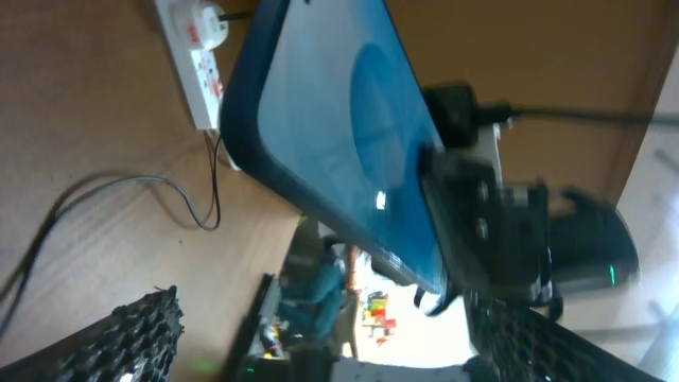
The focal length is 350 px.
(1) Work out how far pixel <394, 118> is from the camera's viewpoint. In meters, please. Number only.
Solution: 0.11
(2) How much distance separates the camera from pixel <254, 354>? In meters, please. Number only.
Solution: 0.56
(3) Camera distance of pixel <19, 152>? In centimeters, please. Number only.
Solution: 24
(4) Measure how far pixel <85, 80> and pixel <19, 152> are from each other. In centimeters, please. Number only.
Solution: 9
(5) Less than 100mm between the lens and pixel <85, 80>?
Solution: no
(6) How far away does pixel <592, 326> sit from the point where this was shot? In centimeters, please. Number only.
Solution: 311
